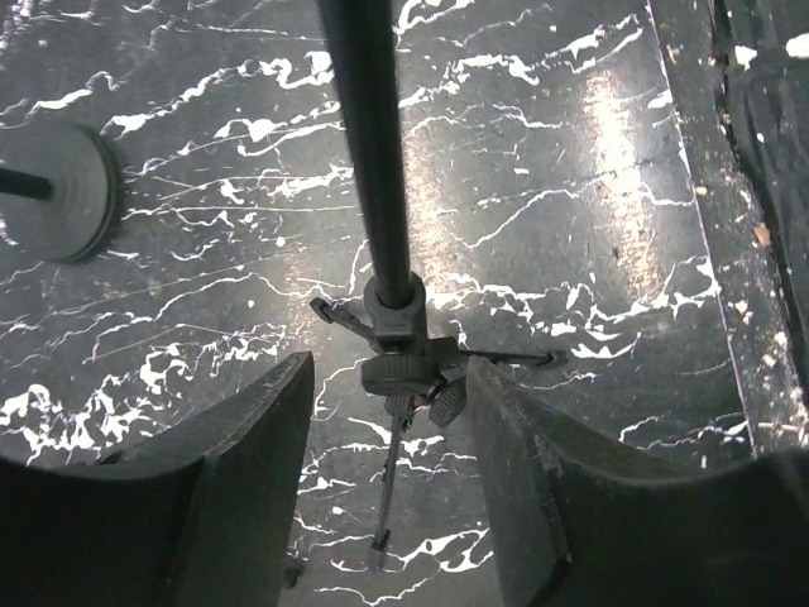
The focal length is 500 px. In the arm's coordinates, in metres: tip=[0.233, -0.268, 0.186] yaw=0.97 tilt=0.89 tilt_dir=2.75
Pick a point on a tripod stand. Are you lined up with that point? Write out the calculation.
Tripod stand: pixel (406, 372)
Where the gripper would land if lowered straight down: (404, 360)
Offset right in the picture: about 0.001 m
Offset up in the picture: about -0.004 m
Picture right, in the arm's axes = (cos(yaw), sin(yaw)) = (cos(0.97), sin(0.97)) = (0.565, 0.825)
Picture up, in the arm's axes = (-sin(yaw), cos(yaw)) = (-0.825, 0.565)
Move = offset right * picture right + offset up * picture up = 0.001 * (0.565, 0.825) + (-0.004) * (-0.825, 0.565) = (0.004, -0.001) m
Goal = tip + move = (0.233, -0.268) + (0.004, -0.001) = (0.237, -0.269) m
Distance to move = sqrt(0.004^2 + (-0.001)^2) = 0.004 m
Lined up (within 0.02 m)? 0.004 < 0.02, so yes
